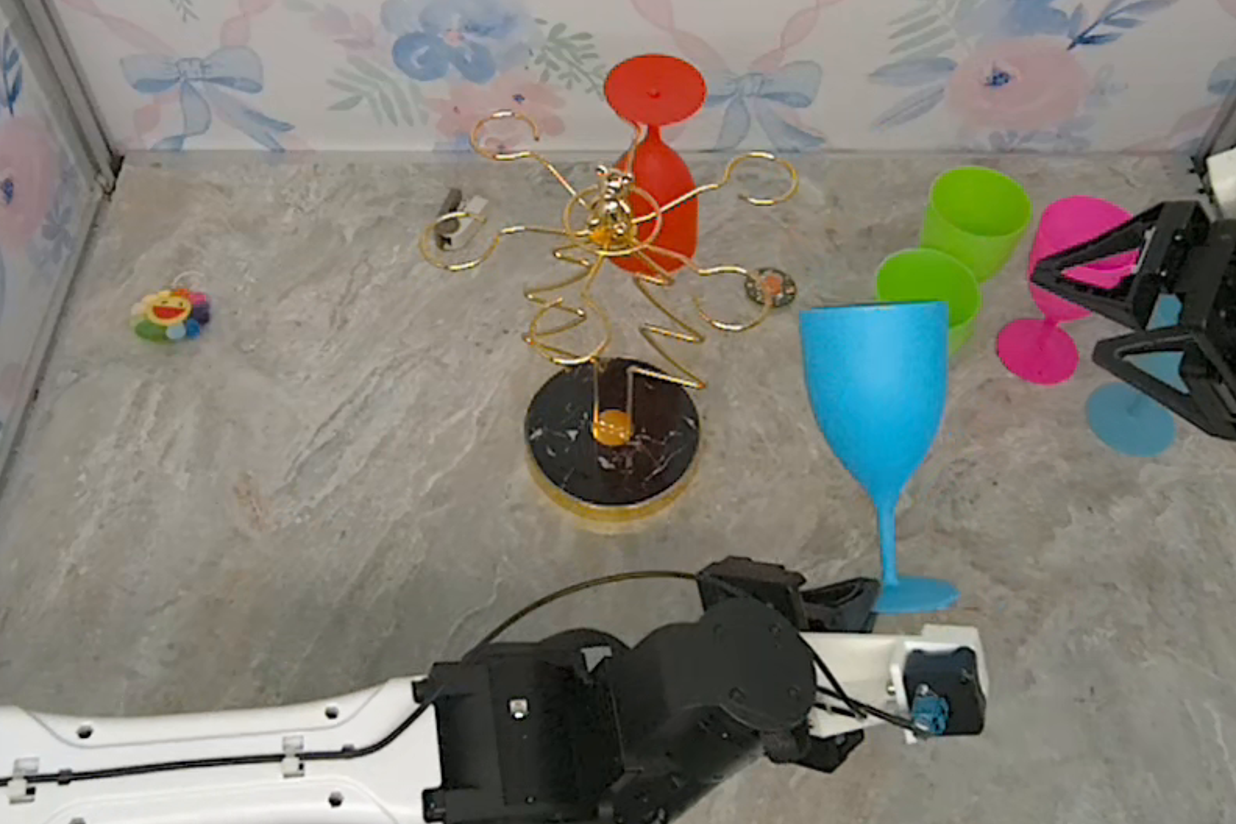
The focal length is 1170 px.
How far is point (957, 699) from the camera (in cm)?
51.6
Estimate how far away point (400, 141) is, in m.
1.246
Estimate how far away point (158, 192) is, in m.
1.217
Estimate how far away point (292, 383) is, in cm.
105.8
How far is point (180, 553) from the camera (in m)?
0.954
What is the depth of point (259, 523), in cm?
97.3
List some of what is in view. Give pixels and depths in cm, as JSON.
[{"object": "round green red badge", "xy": [774, 291], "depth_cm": 112.2}, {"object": "small white grey device", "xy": [458, 208], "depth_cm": 116.7}, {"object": "colourful small toy", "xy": [175, 314], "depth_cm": 108.5}]
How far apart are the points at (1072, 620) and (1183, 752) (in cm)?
11.6
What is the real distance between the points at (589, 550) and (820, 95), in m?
0.546
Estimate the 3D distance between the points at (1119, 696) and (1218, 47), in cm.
65.1
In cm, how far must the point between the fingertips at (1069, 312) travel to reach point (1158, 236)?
9.4
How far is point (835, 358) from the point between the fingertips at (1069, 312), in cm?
13.5
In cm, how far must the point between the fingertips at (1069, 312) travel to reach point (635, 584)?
30.1
